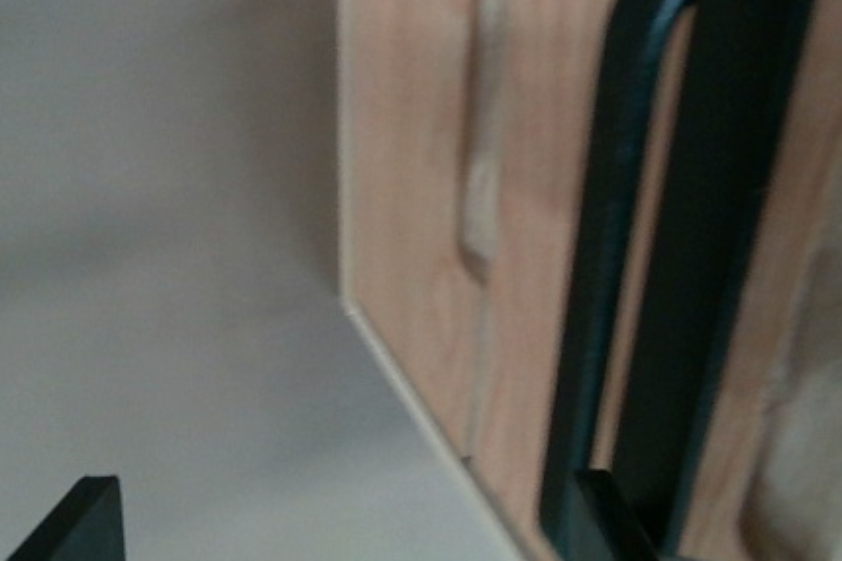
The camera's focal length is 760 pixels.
how far left or right do the fingers have to go to be in line with the black bar handle at (605, 199)
right 5.6 centimetres
Align with the top drawer at (687, 114): left or right?
right
how far is the black bar handle at (605, 199) in front of gripper along the direction its pointing
0.7 centimetres
How far forward is the top drawer at (687, 114), measured from the fingertips along where the gripper points?
2.3 centimetres
How far is the top drawer at (687, 114) displaced vertically from the end effector's aim, in the end effector frame?
up 7.0 centimetres
In the wrist cam, what up/down offset separates the end effector's pointing axis from the black bar handle at (605, 199)?
up 5.3 centimetres
